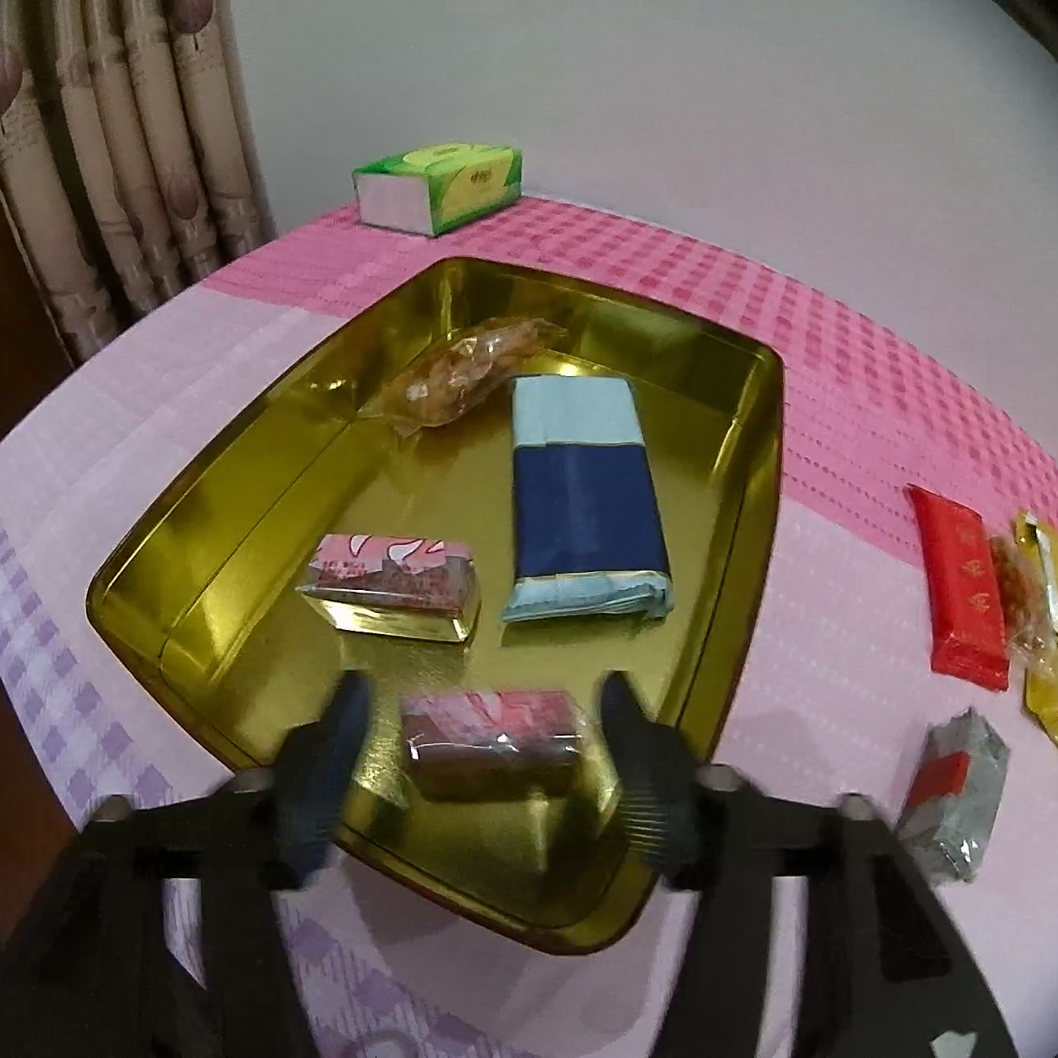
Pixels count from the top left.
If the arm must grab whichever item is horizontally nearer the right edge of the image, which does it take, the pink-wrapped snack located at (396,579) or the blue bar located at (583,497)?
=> The blue bar.
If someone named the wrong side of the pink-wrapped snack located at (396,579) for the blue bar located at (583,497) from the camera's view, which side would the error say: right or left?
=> Left.
